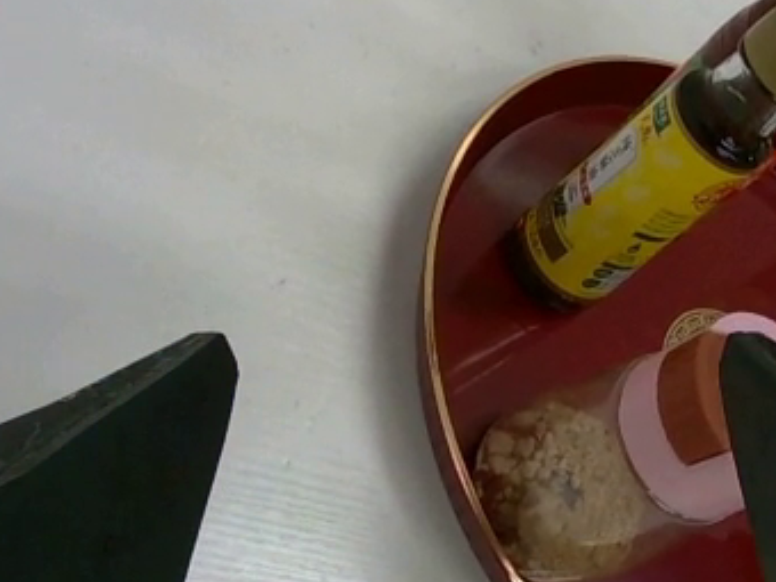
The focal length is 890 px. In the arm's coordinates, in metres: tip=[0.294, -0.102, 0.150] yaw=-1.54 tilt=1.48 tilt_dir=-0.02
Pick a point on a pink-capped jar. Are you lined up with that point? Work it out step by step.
Pink-capped jar: at (621, 457)
Going straight down, the gripper lands at: (232, 549)
Error right in the image ≈ 0.080 m
Error up in the image ≈ 0.018 m
Image right, in the arm's axes = (cos(yaw), sin(yaw)) = (cos(-1.54), sin(-1.54)) = (0.031, -1.000)
Image up, in the arm's axes = (-sin(yaw), cos(yaw)) = (1.000, 0.031)
Move = error right * image right + error up * image up = 0.080 * (0.031, -1.000) + 0.018 * (1.000, 0.031) = (0.020, -0.079) m
New position = tip + move = (0.294, -0.102) + (0.020, -0.079) = (0.314, -0.181) m
Length of the move = sqrt(0.020^2 + (-0.079)^2) = 0.081 m
Lined up (within 0.02 m)? 0.081 >= 0.02, so no
